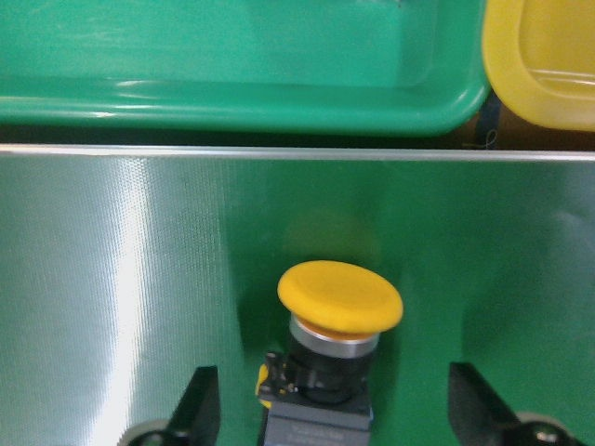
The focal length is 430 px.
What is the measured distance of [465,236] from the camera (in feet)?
0.487

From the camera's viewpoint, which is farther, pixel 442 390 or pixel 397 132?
pixel 397 132

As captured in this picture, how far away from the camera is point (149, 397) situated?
0.544 ft

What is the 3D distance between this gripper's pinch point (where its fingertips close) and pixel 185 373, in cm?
5.5

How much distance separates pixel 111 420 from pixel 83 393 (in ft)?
0.050

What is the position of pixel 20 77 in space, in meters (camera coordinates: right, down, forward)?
(-0.129, -0.067, 0.199)

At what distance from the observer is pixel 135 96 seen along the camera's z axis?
18.8 cm

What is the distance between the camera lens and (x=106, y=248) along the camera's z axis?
5.98 inches

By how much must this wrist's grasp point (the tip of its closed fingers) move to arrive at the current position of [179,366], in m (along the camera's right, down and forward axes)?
(-0.057, -0.004, 0.002)

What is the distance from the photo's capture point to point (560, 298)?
154mm

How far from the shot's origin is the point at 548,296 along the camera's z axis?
15.3 cm

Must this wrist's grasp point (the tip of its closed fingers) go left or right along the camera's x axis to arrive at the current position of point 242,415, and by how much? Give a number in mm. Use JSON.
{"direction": "left", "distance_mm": 34}

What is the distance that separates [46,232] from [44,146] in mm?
30

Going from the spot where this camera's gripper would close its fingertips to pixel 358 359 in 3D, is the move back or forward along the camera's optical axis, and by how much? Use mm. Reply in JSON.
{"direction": "back", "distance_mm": 32}

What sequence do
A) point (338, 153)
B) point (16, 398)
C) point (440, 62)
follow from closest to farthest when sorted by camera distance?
point (338, 153) → point (16, 398) → point (440, 62)

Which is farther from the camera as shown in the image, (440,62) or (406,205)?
(440,62)

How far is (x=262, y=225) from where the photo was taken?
14.9cm

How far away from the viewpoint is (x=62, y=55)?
0.650 ft

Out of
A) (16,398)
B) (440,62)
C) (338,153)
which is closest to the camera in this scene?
(338,153)

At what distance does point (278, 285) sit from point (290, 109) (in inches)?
3.17

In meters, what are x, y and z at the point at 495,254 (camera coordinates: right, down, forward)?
(0.068, 0.011, 0.150)

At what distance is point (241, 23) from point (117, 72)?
0.062 metres

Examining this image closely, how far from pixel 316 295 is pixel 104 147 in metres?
0.086

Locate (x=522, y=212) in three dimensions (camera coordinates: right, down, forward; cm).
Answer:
(7.6, -0.4, 14.6)

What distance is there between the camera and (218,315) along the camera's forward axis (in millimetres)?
157

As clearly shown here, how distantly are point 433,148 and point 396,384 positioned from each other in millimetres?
106

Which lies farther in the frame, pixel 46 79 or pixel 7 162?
pixel 46 79
